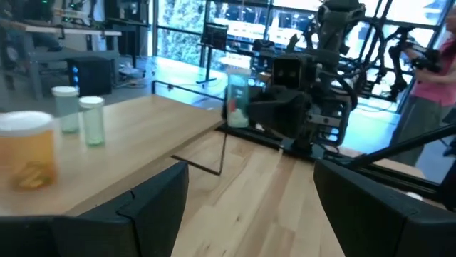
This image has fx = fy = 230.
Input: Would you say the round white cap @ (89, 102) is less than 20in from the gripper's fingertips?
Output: yep
